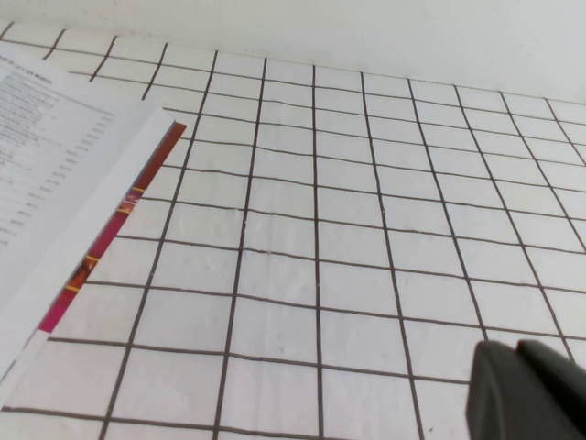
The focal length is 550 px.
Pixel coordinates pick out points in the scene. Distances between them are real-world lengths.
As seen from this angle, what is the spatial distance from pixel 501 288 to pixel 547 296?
0.03 m

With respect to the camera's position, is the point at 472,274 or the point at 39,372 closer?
the point at 39,372

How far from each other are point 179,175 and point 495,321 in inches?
9.38

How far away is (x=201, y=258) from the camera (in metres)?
0.34

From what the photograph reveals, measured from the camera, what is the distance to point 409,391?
0.30 m

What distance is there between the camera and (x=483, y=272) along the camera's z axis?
0.38 meters

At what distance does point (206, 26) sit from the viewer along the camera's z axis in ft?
1.84

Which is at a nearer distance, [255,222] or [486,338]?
[486,338]

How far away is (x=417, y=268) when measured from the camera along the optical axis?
374mm

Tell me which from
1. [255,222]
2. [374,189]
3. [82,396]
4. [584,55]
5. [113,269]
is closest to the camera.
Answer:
[82,396]

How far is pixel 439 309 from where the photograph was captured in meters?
0.35

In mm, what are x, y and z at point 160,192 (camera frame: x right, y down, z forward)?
(-91, -27, 386)

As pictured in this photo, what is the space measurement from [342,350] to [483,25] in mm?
409

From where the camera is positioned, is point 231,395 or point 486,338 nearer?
point 231,395

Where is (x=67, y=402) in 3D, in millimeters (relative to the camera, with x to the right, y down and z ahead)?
(-103, 79, 258)

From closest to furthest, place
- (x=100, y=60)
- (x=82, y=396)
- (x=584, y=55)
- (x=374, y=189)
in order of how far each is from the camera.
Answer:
(x=82, y=396), (x=374, y=189), (x=100, y=60), (x=584, y=55)

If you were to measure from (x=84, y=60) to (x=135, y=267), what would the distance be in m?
0.28

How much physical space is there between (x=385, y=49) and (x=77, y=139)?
12.90 inches

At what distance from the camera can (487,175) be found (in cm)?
48.2

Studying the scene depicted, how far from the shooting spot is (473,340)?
33.5cm

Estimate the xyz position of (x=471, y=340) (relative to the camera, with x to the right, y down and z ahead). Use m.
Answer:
(0.108, 0.065, 0.335)

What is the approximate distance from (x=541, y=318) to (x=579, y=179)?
8.08 inches

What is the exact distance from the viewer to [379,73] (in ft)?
1.96
